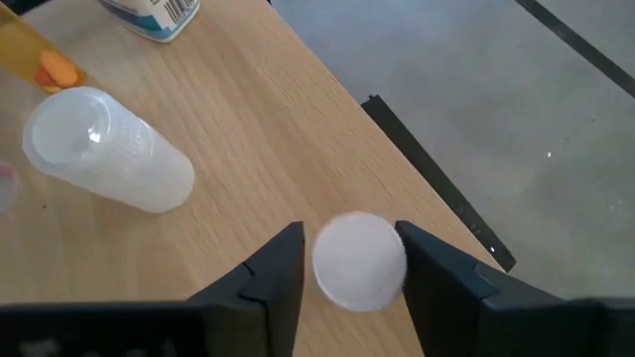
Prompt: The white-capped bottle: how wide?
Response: 1.0 in

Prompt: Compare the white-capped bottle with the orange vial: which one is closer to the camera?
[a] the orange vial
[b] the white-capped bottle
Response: b

